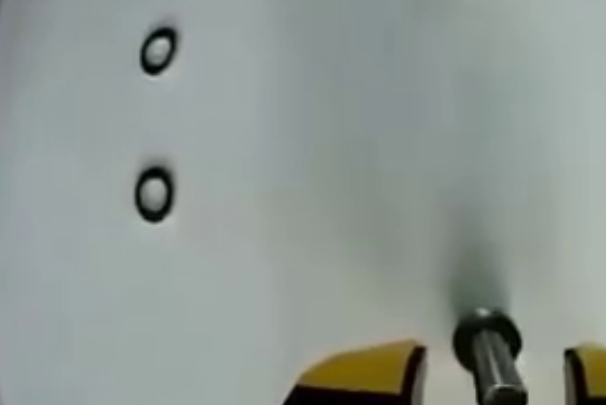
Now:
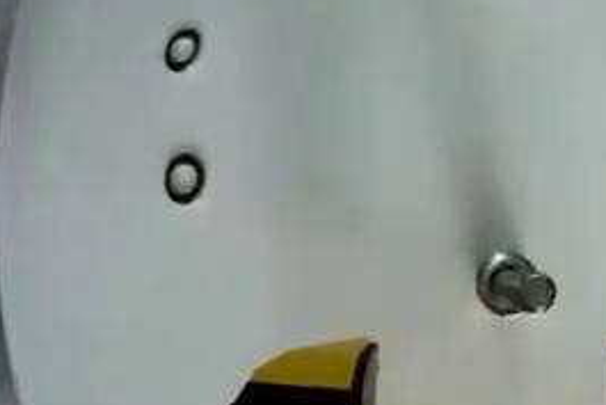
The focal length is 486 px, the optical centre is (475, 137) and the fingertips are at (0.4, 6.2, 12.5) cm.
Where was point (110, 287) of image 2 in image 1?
[83, 299]
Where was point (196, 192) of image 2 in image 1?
[166, 209]
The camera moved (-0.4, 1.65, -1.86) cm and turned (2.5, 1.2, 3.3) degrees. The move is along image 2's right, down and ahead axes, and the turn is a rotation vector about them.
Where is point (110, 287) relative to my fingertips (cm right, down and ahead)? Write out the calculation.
In image 1: (83, 299)
Lens distortion: too large to triangulate
Depth ≈ 14.0 cm
Right of the camera ≈ -13.9 cm
Down from the camera ≈ 5.7 cm
From the fingertips = (right, down, depth) - fingertips = (-13.9, 5.7, 14.0) - (0.4, 6.2, 12.5) = (-14.3, -0.5, 1.5) cm
Is that point where the fingertips would close? no
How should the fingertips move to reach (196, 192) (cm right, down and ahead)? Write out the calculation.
In image 1: (166, 209)
Lens distortion: too large to triangulate
Depth ≈ 15.3 cm
Right of the camera ≈ -10.0 cm
Down from the camera ≈ 1.9 cm
From the fingertips = (right, down, depth) - fingertips = (-10.0, 1.9, 15.3) - (0.4, 6.2, 12.5) = (-10.4, -4.3, 2.8) cm
Is that point where the fingertips would close? no
